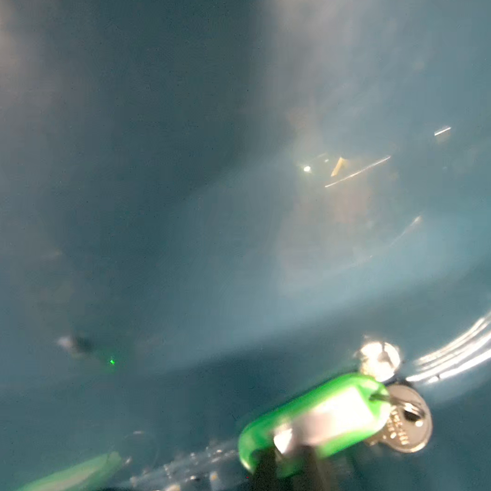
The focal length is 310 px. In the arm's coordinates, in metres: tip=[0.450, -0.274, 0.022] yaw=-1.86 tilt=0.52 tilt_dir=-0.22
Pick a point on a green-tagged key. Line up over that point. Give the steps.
Green-tagged key: pixel (341, 413)
Where the gripper would land: (289, 438)
Offset right in the picture ≈ 0.015 m
Offset up in the picture ≈ 0.008 m
Picture right, in the arm's axes = (cos(yaw), sin(yaw)) = (cos(-1.86), sin(-1.86)) = (-0.285, -0.958)
Picture up, in the arm's axes = (-sin(yaw), cos(yaw)) = (0.958, -0.285)
Move = offset right × picture right + offset up × picture up = 0.015 × (-0.285, -0.958) + 0.008 × (0.958, -0.285) = (0.003, -0.017) m
New position = tip + move = (0.450, -0.274) + (0.003, -0.017) = (0.453, -0.291) m
Length of the move = √(0.003² + (-0.017)²) = 0.017 m
Lined up before moving (within 0.02 m)? 0.017 < 0.02, so yes
